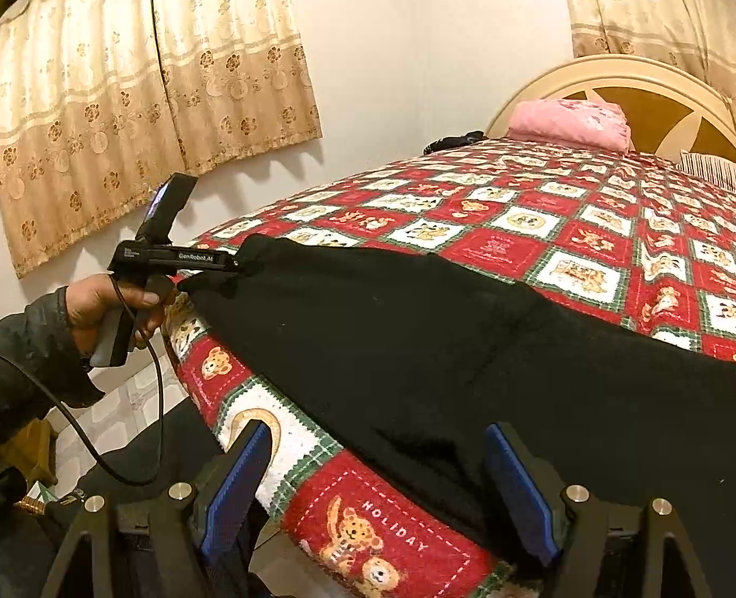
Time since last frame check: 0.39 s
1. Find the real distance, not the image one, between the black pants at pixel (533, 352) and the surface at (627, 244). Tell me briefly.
approx 26.9 cm
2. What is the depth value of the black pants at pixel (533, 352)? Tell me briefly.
16.3 cm from the camera.
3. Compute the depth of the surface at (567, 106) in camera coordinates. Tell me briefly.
The camera is 111.7 cm from the surface at (567, 106).
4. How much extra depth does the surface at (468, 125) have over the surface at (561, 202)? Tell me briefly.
145.3 cm, approximately.
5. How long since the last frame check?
It has been 0.39 s since the last frame check.
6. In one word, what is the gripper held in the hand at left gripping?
Fabric
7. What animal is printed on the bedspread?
Teddy bears.
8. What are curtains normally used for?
They are used to cover a window and block light.
